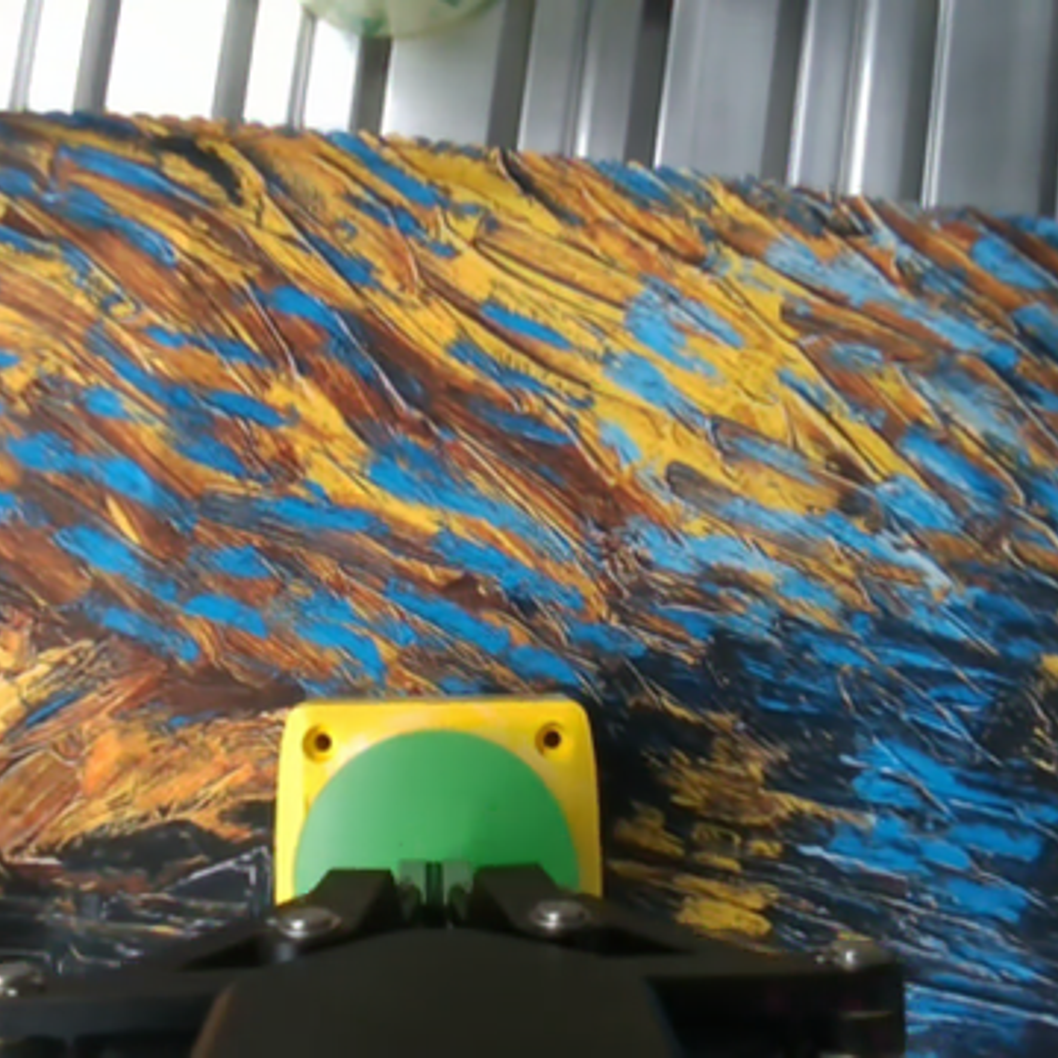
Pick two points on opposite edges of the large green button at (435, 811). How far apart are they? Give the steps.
Physical size: about 5.3 cm
Edge pixels: (309, 813), (559, 810)
Apparent size = sqrt((559 - 309)^2 + (813 - 810)^2) = 250 px
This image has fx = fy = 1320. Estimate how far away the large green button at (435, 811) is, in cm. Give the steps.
Depth = focal length * physical size / apparent size = 1320 * 5.3 / 250 = 28.0 cm
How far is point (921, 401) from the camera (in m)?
0.377
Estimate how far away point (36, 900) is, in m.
0.360
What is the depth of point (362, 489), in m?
0.373
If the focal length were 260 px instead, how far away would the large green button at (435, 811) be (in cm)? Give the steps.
Depth = focal length * physical size / apparent size = 260 * 5.3 / 250 = 5.5 cm
